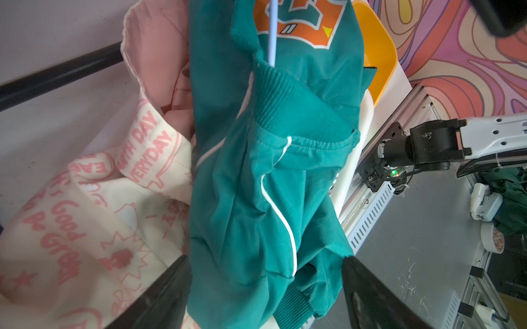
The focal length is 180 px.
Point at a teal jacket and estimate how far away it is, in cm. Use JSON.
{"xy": [257, 176], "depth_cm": 11.1}
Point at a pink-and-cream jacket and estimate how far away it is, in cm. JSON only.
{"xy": [85, 228], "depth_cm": 11.4}
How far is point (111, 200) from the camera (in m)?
0.121
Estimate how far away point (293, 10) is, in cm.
18.6
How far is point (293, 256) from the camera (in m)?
0.147
